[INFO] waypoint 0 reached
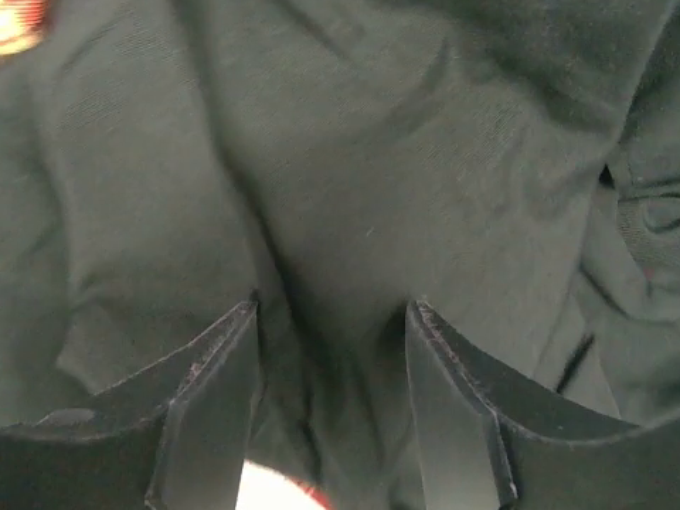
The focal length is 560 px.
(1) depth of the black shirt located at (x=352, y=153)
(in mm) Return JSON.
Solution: {"value_mm": 137}
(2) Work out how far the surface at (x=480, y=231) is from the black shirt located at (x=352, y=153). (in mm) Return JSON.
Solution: {"value_mm": 45}
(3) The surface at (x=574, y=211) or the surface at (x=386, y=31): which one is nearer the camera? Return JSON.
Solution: {"value": "surface at (x=386, y=31)"}
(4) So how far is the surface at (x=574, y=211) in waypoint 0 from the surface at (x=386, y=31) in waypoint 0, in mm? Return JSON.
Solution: {"value_mm": 82}
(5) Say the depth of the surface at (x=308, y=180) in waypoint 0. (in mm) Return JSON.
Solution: {"value_mm": 138}
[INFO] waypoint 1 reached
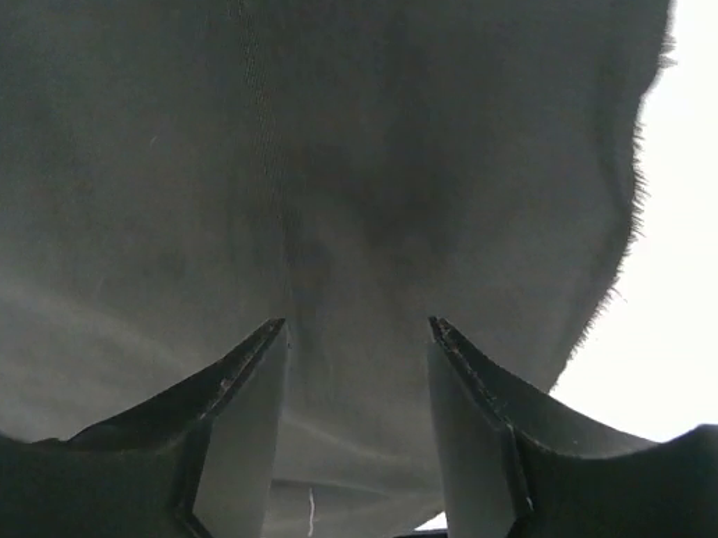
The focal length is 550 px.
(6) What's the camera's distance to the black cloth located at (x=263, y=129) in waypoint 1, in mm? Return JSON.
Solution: {"value_mm": 150}
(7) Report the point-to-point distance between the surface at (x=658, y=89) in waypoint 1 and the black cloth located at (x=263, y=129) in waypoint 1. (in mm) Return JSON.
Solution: {"value_mm": 104}
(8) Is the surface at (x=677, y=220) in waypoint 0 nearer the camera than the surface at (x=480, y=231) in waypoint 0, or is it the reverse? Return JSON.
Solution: {"value": "surface at (x=480, y=231) in waypoint 0"}
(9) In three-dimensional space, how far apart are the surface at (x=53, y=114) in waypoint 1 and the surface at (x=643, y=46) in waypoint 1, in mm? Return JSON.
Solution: {"value_mm": 154}
